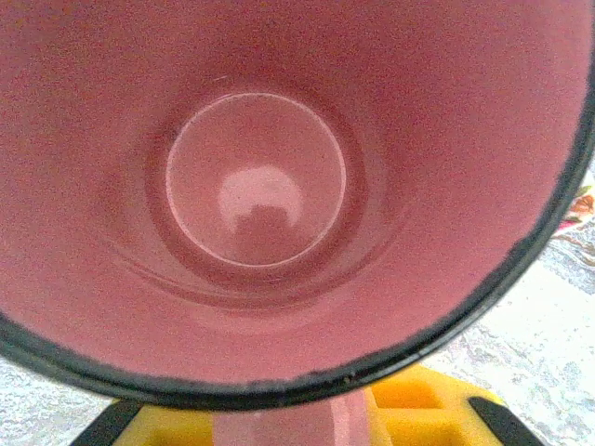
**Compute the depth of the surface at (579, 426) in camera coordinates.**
Maybe 193 mm.

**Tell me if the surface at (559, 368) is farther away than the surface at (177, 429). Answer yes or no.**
yes

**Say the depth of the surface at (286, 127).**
Roughly 130 mm.

